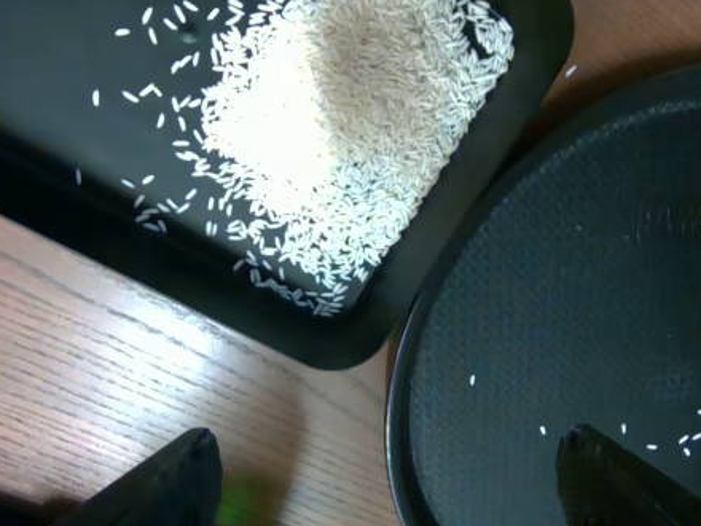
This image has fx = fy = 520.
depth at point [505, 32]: 234 mm
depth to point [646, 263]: 270 mm
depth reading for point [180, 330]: 260 mm
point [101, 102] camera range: 227 mm
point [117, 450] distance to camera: 272 mm
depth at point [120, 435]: 270 mm
